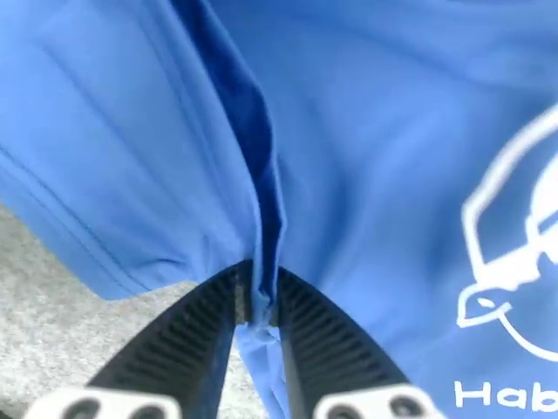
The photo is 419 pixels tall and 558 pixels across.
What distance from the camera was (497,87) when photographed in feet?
0.424

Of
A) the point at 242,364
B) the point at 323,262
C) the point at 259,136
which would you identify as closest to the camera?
the point at 259,136

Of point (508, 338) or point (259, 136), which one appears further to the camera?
point (508, 338)

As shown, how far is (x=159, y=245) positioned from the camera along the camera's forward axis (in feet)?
0.517

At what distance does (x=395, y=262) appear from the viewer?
15.7 centimetres

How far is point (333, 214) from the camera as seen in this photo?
0.496 ft

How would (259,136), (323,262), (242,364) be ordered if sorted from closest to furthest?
(259,136) < (323,262) < (242,364)

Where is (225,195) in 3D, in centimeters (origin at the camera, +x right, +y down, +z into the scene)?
(-2.3, -0.5, 14.5)

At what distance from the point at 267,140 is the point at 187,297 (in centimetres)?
6.0

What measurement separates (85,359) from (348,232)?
15.7cm

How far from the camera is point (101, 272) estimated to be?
0.524 feet

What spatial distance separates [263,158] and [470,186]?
0.246ft

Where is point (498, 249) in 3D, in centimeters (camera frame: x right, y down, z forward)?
(7.8, 1.5, 14.7)

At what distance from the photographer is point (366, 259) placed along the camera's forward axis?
0.157 meters

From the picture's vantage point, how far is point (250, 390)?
0.706 feet

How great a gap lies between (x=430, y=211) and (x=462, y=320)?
5.3 cm

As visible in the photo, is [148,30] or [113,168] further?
[113,168]

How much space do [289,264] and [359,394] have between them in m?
0.086

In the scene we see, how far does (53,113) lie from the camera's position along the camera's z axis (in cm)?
13.7

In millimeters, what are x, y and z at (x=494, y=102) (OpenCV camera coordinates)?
(69, -36, 131)

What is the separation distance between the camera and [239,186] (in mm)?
139

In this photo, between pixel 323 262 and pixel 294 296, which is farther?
pixel 323 262

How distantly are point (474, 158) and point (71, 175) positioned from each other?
0.480 feet
